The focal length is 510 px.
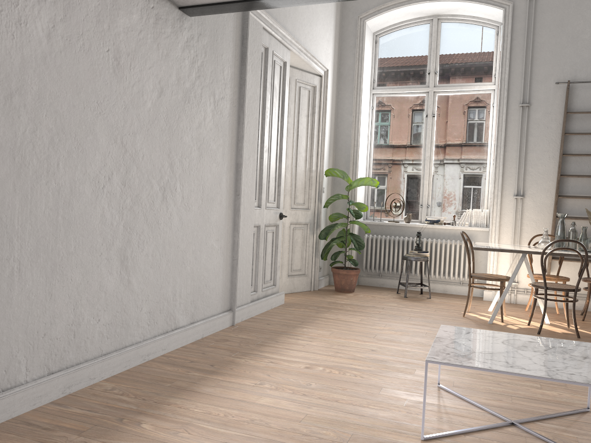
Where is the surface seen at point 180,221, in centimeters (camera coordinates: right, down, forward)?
(-85, -3, 380)

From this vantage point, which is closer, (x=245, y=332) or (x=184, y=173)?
(x=184, y=173)

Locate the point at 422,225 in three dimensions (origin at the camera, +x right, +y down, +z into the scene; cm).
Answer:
(177, 0, 713)

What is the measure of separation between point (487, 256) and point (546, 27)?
9.69 ft

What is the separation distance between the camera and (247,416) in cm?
264

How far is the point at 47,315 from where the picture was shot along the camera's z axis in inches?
106

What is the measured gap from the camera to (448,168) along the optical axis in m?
7.29

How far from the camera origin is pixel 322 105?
22.1ft

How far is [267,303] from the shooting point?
5.33 metres

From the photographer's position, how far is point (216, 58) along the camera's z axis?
4147 mm

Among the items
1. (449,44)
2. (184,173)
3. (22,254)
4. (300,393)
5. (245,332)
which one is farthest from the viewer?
(449,44)

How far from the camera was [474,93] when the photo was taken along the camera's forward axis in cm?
714

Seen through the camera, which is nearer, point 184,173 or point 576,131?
point 184,173

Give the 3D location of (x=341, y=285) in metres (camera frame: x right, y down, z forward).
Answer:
(0.61, 0.79, 6.72)

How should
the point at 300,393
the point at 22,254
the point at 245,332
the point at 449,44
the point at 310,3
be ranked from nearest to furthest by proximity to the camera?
1. the point at 22,254
2. the point at 300,393
3. the point at 310,3
4. the point at 245,332
5. the point at 449,44

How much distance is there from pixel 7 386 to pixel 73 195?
102 cm

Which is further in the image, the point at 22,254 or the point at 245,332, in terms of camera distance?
the point at 245,332

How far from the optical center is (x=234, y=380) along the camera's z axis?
10.4 feet

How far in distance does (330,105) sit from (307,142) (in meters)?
0.85

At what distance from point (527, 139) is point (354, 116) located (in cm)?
228

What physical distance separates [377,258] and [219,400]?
4.71m

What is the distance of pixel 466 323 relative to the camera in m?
5.19

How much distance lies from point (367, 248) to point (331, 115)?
6.42 ft
